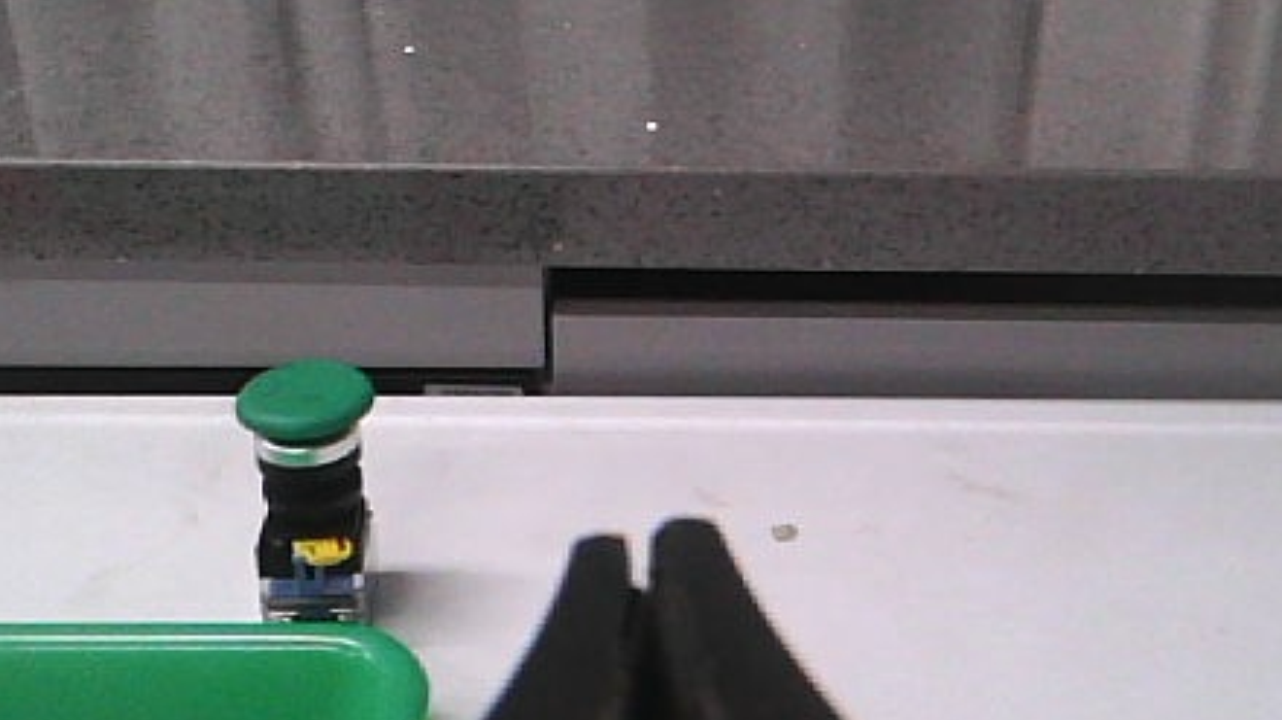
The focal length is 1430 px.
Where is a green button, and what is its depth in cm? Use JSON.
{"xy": [307, 400], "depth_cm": 40.3}
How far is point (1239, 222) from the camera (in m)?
0.525
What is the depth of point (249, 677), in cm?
38.3
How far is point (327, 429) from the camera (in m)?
0.397
